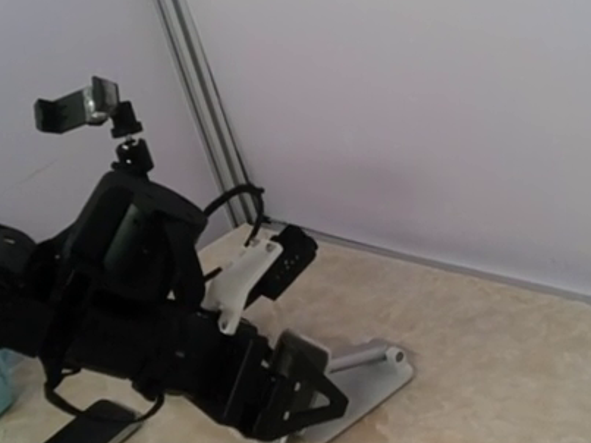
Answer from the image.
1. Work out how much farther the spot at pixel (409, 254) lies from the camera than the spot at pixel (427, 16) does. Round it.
18 cm.
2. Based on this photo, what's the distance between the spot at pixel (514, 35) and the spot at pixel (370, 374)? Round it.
31 cm.
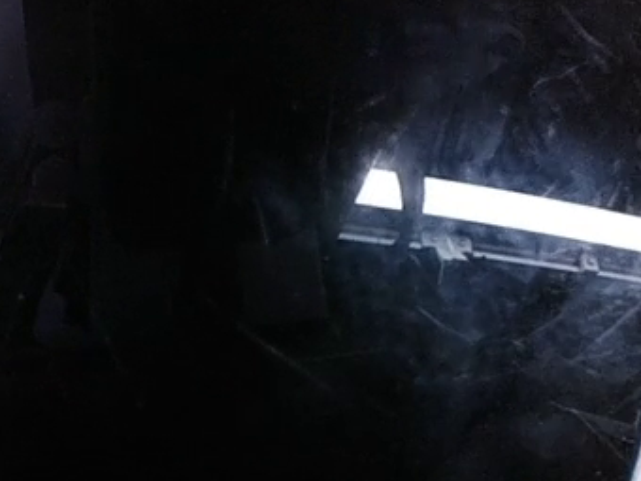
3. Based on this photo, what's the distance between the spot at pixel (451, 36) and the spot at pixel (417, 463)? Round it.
4 cm.
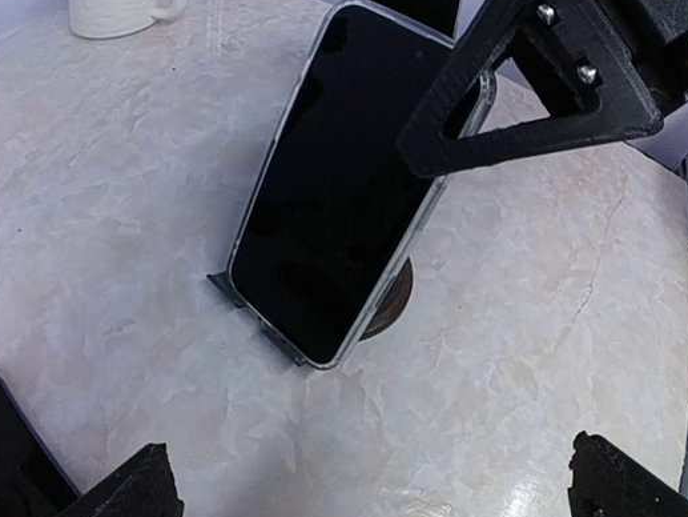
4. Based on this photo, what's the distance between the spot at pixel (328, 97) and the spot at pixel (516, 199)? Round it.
20 cm.
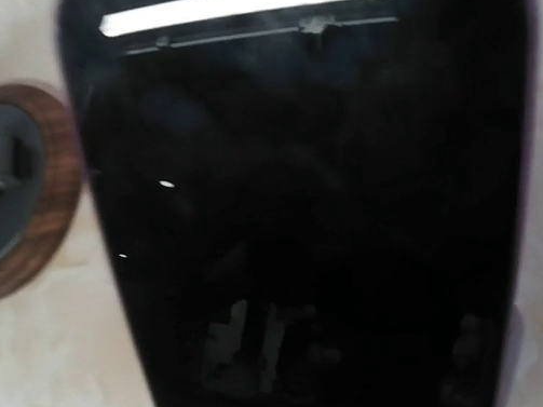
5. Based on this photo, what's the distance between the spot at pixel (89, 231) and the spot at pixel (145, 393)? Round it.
6 cm.
